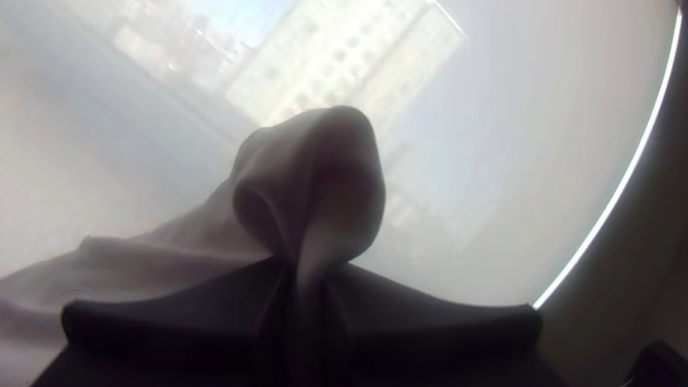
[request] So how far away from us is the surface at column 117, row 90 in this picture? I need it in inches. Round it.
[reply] 10 in
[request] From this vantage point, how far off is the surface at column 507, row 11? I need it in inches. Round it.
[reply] 13 in
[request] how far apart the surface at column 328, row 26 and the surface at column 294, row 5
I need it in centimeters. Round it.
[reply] 4 cm
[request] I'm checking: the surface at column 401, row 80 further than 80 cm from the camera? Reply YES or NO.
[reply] NO
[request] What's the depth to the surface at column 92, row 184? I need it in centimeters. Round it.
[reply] 28 cm
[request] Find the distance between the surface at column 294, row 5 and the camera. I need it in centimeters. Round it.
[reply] 29 cm
